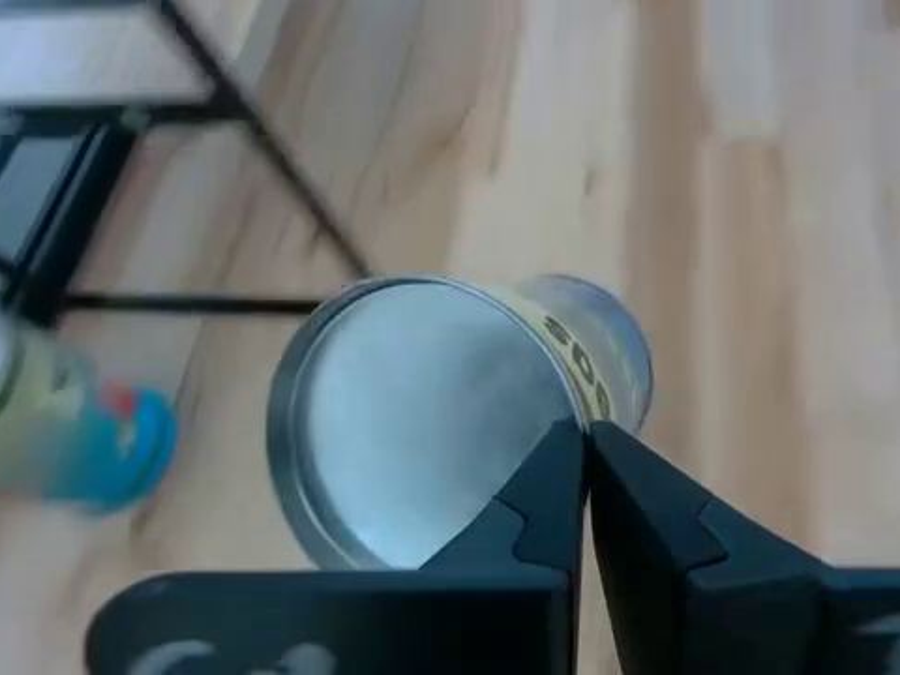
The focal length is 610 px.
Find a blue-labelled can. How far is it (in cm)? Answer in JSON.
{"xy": [40, 432], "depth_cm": 22.9}
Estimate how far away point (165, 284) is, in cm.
34.1
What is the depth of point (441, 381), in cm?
12.9
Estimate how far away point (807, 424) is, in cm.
26.5
